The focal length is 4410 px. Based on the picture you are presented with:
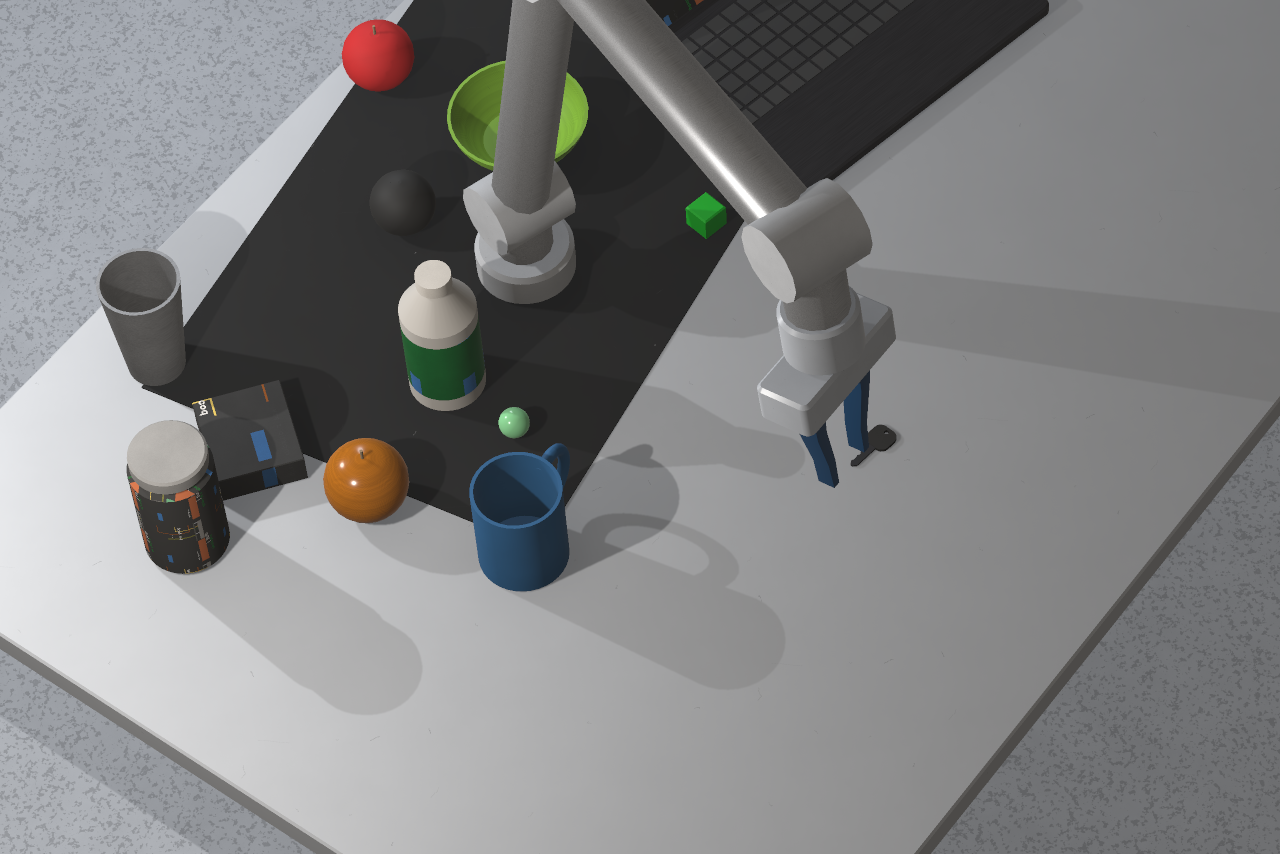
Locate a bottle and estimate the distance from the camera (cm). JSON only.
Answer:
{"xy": [441, 339], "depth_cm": 359.5}

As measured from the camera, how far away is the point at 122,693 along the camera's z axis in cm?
353.1

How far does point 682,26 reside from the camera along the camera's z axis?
3890mm

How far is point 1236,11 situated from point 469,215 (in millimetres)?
719

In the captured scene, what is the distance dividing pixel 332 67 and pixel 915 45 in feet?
3.36

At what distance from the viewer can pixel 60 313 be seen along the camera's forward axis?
454.1cm

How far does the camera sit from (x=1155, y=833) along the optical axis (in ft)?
13.53

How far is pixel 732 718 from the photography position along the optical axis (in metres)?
3.49

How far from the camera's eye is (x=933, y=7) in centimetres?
389.0

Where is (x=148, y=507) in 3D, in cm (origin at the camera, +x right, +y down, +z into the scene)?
(-39.2, 6.4, 351.9)

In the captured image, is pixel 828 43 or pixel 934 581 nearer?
pixel 934 581

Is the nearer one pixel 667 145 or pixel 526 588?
pixel 526 588

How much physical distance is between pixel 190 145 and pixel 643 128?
3.120 feet

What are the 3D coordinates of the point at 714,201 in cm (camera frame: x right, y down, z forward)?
(6.4, -19.2, 376.0)

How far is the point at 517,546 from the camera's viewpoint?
3514 millimetres

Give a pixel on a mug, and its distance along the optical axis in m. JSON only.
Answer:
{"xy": [521, 518], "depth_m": 3.604}

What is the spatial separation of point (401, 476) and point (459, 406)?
0.384ft

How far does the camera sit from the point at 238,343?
12.229 ft
